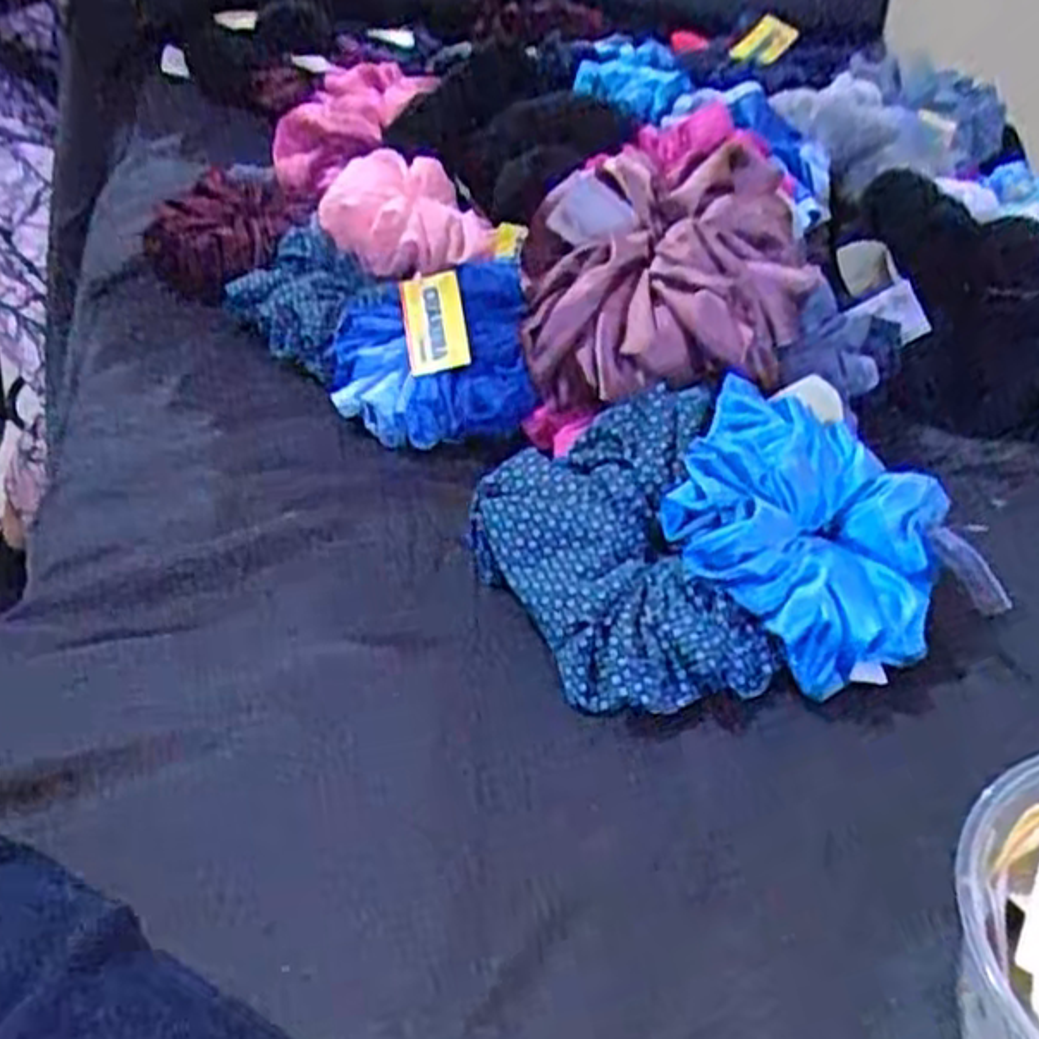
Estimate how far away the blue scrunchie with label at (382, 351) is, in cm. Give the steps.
Opposite edges: (329, 361), (526, 361)
Physical span ~ 10.1 cm
Span in the image = 526 - 329 = 197 px
Focal length ~ 1140 px
Distance = focal length * physical span / span in the image = 1140 * 10.1 / 197 = 58.4 cm
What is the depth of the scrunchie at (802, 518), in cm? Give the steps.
Opposite edges: (660, 503), (925, 645)
Physical span ~ 12.2 cm
Span in the image = sqrt((925 - 660)**2 + (645 - 503)**2) = 301 px
Distance = focal length * physical span / span in the image = 1140 * 12.2 / 301 = 46.2 cm
